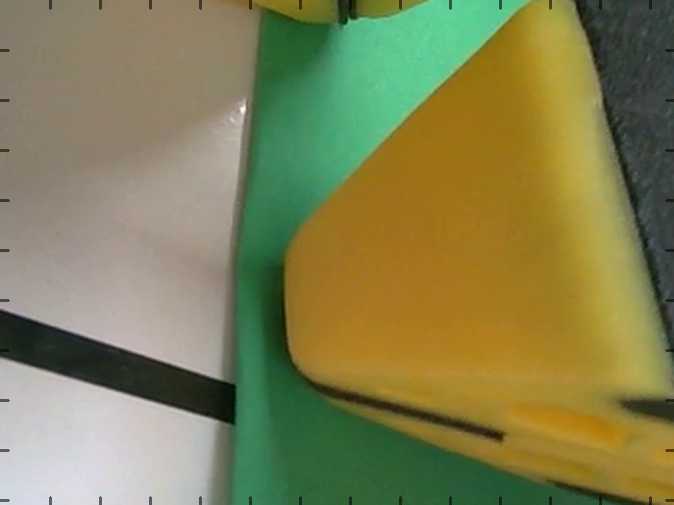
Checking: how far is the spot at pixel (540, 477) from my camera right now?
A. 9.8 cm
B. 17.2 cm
A
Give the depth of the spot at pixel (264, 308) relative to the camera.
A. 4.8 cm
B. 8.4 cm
B
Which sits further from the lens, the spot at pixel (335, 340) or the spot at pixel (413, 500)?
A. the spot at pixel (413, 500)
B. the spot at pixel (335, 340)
A
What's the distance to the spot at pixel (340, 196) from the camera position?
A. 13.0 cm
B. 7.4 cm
B
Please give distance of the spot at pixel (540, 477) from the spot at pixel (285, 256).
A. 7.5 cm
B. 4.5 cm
B
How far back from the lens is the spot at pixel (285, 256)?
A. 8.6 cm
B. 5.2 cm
A
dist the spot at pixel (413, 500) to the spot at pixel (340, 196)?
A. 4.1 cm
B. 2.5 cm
A
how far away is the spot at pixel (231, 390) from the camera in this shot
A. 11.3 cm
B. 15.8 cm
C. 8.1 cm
C
